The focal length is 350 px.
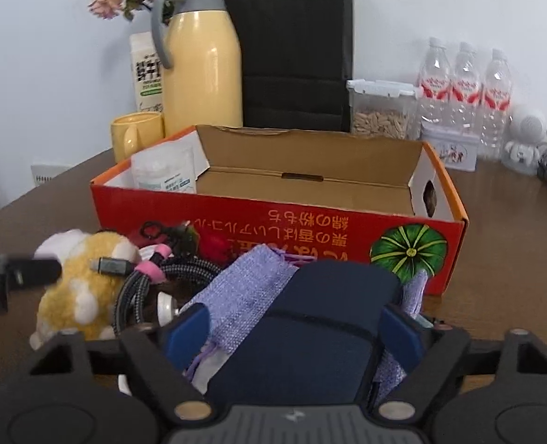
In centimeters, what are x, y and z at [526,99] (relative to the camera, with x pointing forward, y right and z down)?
(52.7, 50.0, -25.0)

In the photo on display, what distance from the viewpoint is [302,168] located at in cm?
47.4

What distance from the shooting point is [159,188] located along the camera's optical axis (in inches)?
12.65

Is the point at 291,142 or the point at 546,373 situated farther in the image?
the point at 291,142

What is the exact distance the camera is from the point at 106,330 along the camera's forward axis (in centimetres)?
20.2

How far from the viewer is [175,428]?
0.050m

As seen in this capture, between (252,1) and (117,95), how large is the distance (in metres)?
0.512

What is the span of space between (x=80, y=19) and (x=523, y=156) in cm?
120.6

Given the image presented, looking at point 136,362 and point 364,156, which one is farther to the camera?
point 364,156

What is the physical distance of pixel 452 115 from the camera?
562 mm

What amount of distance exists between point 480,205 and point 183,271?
0.390 meters

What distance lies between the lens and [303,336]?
6.44 inches

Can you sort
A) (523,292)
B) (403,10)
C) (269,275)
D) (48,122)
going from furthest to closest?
(48,122) > (403,10) > (523,292) > (269,275)

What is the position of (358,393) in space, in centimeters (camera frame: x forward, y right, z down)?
(13.2, 3.5, 7.3)

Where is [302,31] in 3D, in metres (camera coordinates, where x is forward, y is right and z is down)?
(0.543, 0.047, -0.336)

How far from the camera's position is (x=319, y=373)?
0.143 metres

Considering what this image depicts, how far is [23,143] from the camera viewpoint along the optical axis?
1.130 metres

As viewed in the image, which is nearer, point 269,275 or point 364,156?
point 269,275

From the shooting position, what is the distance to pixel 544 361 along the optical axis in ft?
0.201

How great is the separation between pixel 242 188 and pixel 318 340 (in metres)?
0.317

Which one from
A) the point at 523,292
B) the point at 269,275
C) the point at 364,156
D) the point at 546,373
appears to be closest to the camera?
the point at 546,373

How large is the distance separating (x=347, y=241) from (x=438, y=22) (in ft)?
1.822

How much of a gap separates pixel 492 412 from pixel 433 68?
660 mm
